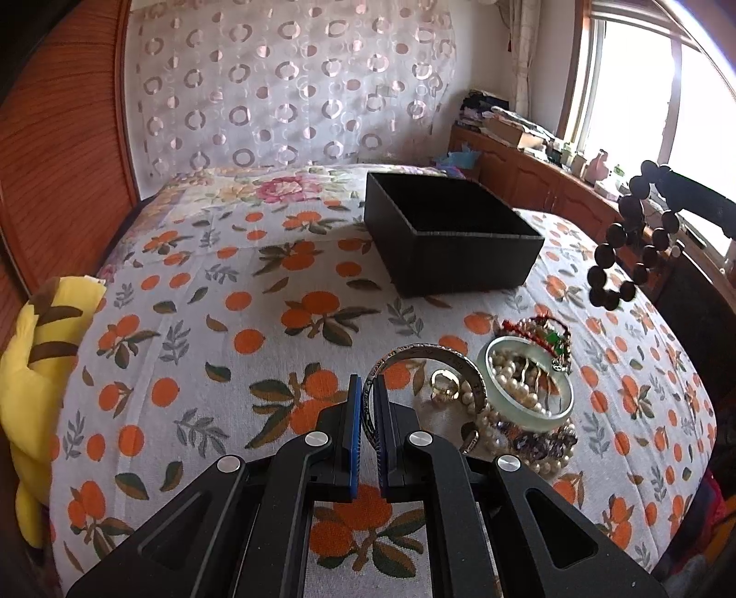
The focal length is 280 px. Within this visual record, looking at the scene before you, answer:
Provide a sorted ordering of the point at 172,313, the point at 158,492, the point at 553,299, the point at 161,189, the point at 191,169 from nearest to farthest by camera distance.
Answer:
1. the point at 158,492
2. the point at 172,313
3. the point at 553,299
4. the point at 161,189
5. the point at 191,169

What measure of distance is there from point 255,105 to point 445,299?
6.471 ft

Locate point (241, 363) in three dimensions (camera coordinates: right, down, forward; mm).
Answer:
(-77, 31, 159)

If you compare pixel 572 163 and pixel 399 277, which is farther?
pixel 572 163

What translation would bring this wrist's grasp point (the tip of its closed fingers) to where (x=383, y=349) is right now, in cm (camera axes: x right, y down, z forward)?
(1.0, -1.2, 4.8)

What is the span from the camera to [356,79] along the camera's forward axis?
1.444 m

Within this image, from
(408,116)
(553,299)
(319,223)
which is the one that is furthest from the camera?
(408,116)

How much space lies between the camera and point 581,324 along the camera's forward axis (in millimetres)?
215

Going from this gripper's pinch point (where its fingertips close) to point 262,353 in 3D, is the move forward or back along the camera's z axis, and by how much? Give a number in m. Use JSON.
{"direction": "forward", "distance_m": 0.036}

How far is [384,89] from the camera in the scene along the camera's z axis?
1.523 metres

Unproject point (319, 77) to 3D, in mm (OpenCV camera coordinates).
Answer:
(-324, -1563, 1374)

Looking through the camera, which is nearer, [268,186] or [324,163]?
[268,186]

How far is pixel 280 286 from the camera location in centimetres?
21.0

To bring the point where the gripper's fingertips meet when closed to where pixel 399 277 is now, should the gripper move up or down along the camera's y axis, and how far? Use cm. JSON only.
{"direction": "up", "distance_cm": 6.1}

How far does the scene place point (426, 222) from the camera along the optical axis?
0.915 feet

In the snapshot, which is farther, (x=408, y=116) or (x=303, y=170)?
(x=408, y=116)

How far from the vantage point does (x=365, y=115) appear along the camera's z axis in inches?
65.35

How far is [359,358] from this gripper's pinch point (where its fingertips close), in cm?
4.2

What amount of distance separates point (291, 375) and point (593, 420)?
212mm

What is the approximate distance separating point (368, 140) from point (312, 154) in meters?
0.422

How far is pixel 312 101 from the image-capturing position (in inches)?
58.89

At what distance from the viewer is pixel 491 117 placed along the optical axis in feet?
4.756

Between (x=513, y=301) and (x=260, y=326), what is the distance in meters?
0.205

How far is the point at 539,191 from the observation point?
4.162 feet

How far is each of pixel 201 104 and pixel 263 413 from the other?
209.3 centimetres

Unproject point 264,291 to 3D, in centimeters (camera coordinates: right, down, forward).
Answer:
(-7.8, -1.7, 20.5)

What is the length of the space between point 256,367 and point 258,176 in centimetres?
120.0
